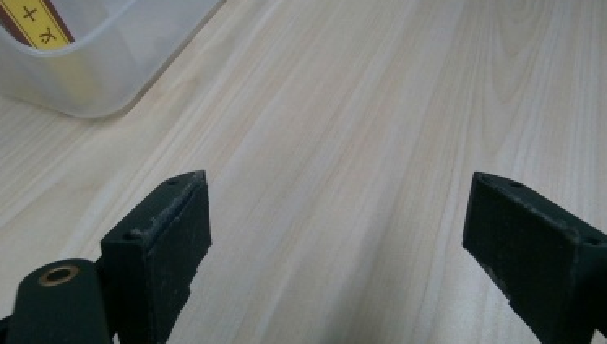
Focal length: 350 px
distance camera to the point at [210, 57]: 21.7 cm.
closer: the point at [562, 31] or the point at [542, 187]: The point at [542, 187].
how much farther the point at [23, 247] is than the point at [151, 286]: 8.5 cm.
